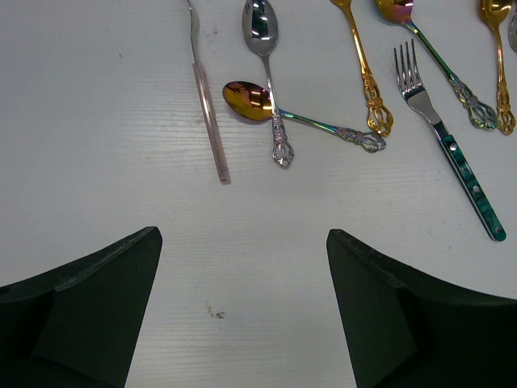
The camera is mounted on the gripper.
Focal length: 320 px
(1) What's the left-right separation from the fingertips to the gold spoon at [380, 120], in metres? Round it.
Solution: right by 0.13 m
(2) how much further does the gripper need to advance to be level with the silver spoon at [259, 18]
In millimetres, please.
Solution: 233 mm
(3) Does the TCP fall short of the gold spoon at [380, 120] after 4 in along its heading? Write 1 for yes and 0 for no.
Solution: 1
